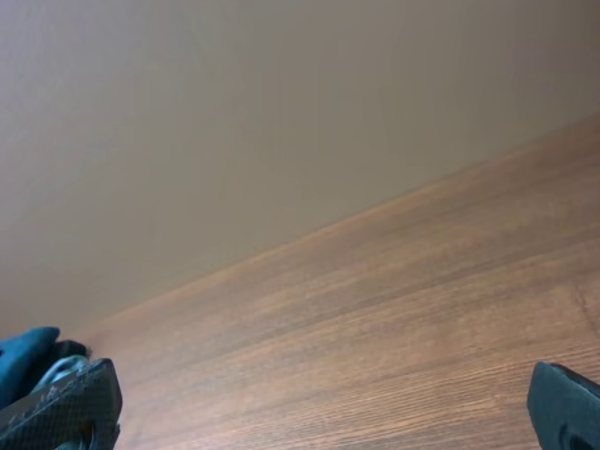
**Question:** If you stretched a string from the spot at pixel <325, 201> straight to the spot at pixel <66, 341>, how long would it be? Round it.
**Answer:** Roughly 48 cm.

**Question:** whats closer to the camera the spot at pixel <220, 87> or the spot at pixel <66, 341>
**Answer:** Pretty sure it's the spot at pixel <220, 87>.

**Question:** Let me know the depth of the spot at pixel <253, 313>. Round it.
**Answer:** It's 55 cm away.

